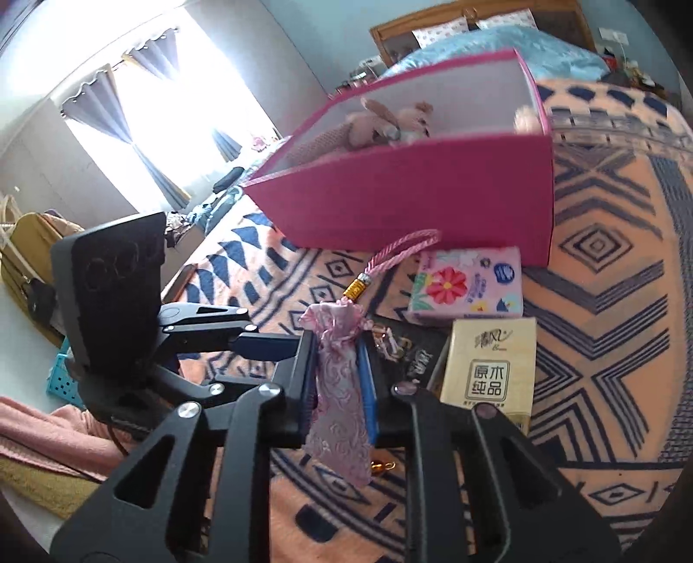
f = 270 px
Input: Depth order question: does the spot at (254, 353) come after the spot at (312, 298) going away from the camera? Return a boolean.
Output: False
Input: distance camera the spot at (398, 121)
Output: Approximately 28.4cm
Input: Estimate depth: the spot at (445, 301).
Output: Approximately 15.3cm
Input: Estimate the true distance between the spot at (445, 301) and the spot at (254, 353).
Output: Approximately 12.5cm
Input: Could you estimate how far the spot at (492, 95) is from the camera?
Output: Approximately 23.6cm
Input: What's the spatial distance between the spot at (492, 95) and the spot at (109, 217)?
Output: Approximately 222.0cm
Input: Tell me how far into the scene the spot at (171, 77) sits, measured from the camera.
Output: Approximately 158.3cm
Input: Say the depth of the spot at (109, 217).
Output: Approximately 141.1cm
